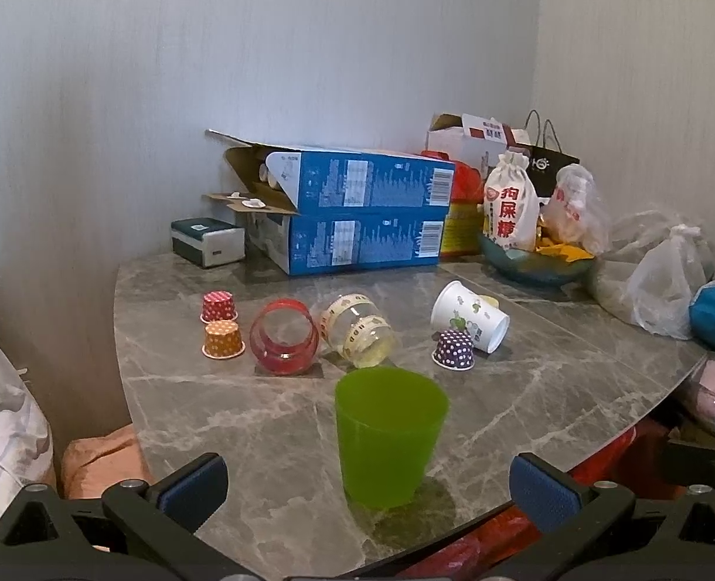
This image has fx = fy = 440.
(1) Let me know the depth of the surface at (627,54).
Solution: 87.3 centimeters
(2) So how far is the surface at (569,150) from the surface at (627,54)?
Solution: 34.5 centimeters
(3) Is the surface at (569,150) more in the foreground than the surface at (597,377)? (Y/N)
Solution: N
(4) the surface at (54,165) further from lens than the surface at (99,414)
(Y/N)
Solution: N
